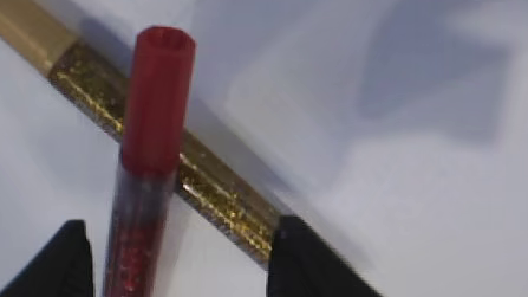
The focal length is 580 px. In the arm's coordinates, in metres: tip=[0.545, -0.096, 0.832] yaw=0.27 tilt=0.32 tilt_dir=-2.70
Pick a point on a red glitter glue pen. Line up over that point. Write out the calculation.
Red glitter glue pen: at (141, 205)
Spot straight below the gripper: (210, 161)
Error right in the picture ≈ -0.013 m
Error up in the picture ≈ -0.007 m
Picture right, in the arm's axes = (cos(yaw), sin(yaw)) = (cos(0.27), sin(0.27)) = (0.964, 0.267)
Picture up, in the arm's axes = (-sin(yaw), cos(yaw)) = (-0.267, 0.964)
Move = error right × picture right + error up × picture up = -0.013 × (0.964, 0.267) + (-0.007) × (-0.267, 0.964) = (-0.011, -0.010) m
Target = tip + move = (0.545, -0.096) + (-0.011, -0.010) = (0.534, -0.106) m
Distance to move = √((-0.011)² + (-0.010)²) = 0.015 m
Lined up already (within 0.02 m)? 0.015 < 0.02, so yes
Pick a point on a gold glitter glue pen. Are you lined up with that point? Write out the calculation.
Gold glitter glue pen: at (110, 92)
Spot straight below the gripper: (210, 161)
Error right in the picture ≈ -0.026 m
Error up in the picture ≈ 0.015 m
Picture right, in the arm's axes = (cos(yaw), sin(yaw)) = (cos(0.27), sin(0.27)) = (0.964, 0.267)
Picture up, in the arm's axes = (-sin(yaw), cos(yaw)) = (-0.267, 0.964)
Move = error right × picture right + error up × picture up = -0.026 × (0.964, 0.267) + 0.015 × (-0.267, 0.964) = (-0.029, 0.008) m
Target = tip + move = (0.545, -0.096) + (-0.029, 0.008) = (0.516, -0.088) m
Distance to move = √((-0.029)² + 0.008²) = 0.030 m
Lined up (within 0.02 m)? 0.030 ≥ 0.02, so no
